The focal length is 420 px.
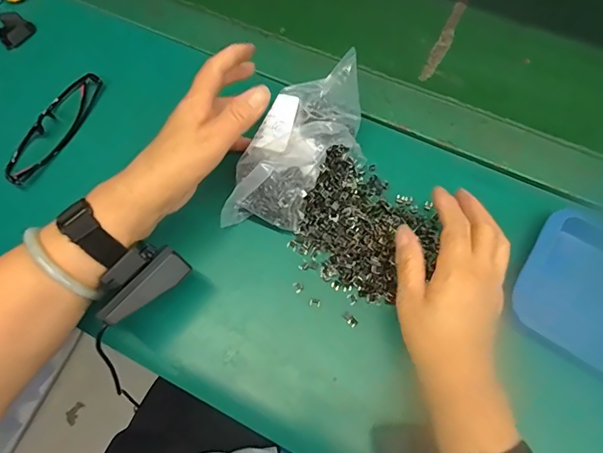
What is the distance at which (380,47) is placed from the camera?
480 millimetres

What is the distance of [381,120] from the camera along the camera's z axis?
42.5cm

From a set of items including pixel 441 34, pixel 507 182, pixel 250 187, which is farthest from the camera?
pixel 441 34

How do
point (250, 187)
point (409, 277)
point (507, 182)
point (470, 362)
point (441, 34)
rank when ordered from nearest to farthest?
1. point (470, 362)
2. point (409, 277)
3. point (250, 187)
4. point (507, 182)
5. point (441, 34)

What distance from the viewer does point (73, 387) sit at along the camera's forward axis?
3.513 feet

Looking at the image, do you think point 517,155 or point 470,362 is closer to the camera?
point 470,362

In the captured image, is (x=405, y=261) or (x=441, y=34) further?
(x=441, y=34)

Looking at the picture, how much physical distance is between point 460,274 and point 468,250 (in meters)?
0.021

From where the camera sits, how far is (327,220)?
38.3 cm

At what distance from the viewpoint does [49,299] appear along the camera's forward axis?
29.4 cm

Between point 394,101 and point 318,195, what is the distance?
5.42 inches

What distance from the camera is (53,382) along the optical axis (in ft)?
3.462

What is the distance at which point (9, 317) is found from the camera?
0.911 ft

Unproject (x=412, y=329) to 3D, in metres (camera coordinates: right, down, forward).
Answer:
(0.079, 0.072, 0.300)

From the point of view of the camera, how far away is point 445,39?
0.472m

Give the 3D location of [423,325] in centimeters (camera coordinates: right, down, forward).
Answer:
(8.5, 6.9, 29.5)

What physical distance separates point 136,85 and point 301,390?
2.018 ft

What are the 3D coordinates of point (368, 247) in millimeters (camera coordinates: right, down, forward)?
(57, 18, 364)

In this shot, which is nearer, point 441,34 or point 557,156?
point 557,156

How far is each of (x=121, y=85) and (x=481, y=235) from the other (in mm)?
647

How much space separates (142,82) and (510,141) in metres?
0.606

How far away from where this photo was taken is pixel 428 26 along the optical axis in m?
0.479

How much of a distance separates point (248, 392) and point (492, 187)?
0.291 metres
